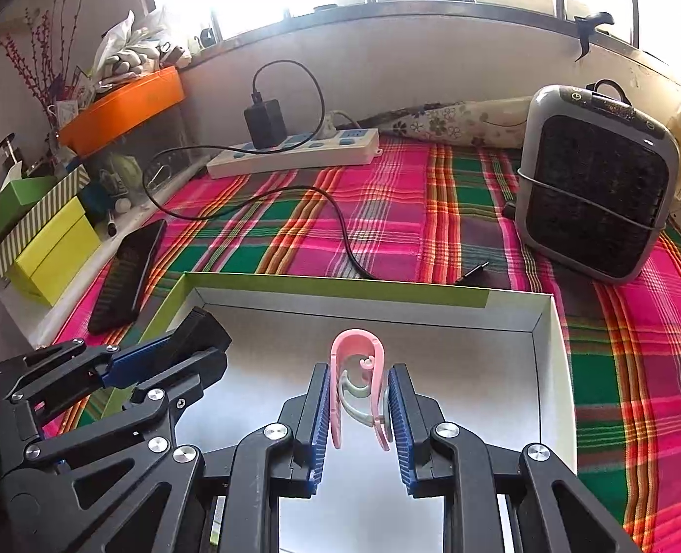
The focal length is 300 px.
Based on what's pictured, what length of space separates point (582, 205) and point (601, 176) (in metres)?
0.03

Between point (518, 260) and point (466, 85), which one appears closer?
point (518, 260)

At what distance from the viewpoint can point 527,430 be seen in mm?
117

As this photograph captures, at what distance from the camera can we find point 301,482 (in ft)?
0.20

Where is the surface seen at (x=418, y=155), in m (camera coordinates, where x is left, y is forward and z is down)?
(-0.098, 0.356, -0.155)

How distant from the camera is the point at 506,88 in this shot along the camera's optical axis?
323 millimetres

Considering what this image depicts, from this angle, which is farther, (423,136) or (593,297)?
(423,136)

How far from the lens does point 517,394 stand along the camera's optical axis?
13.2 centimetres

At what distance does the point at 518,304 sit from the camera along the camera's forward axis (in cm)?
14.5

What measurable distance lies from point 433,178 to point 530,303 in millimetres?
208

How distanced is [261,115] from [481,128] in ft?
0.95

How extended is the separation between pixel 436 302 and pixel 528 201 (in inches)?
4.17

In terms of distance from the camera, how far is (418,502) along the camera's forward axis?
0.11 m

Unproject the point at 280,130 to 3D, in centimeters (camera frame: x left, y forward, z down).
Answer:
(8.8, 39.6, -21.2)

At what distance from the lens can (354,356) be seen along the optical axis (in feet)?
0.41

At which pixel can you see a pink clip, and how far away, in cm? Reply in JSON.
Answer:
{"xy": [357, 376], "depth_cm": 11.8}

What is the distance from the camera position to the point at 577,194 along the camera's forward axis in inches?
5.84
